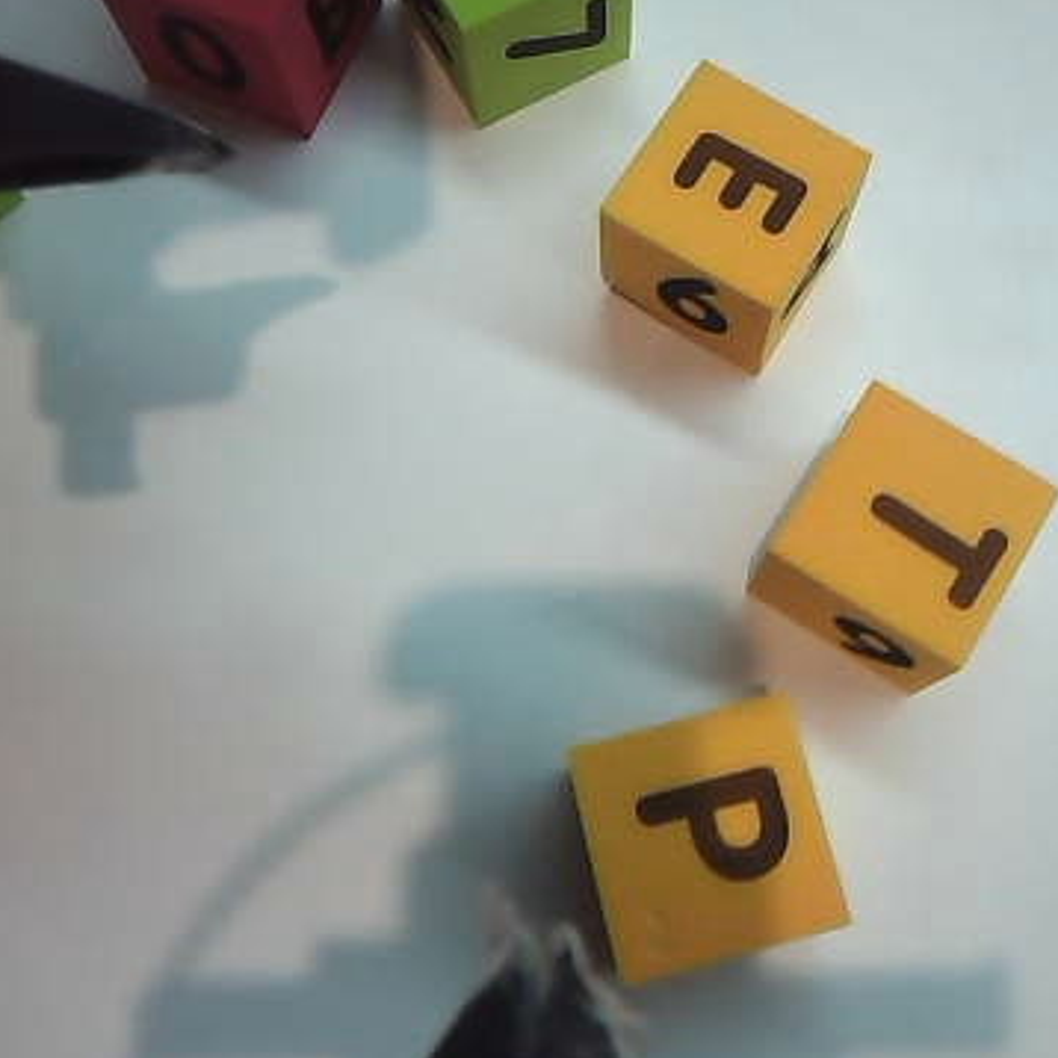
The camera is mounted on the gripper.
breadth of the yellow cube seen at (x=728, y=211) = 5.3 cm
